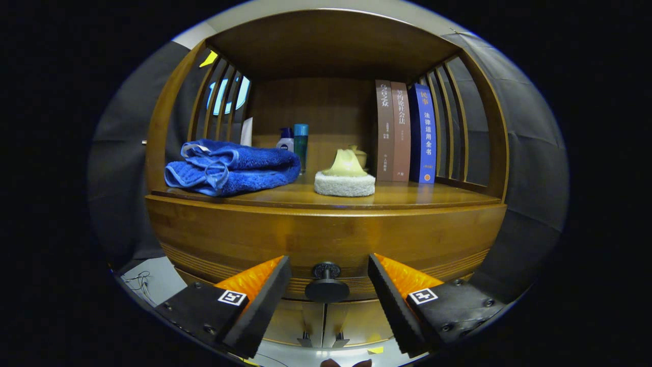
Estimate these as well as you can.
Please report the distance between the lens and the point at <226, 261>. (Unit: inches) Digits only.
5.4
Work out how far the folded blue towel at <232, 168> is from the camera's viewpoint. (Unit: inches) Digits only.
6.5
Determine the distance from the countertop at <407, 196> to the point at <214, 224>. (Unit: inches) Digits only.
8.4
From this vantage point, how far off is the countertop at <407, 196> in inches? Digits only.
7.3
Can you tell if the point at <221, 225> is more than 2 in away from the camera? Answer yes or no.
yes
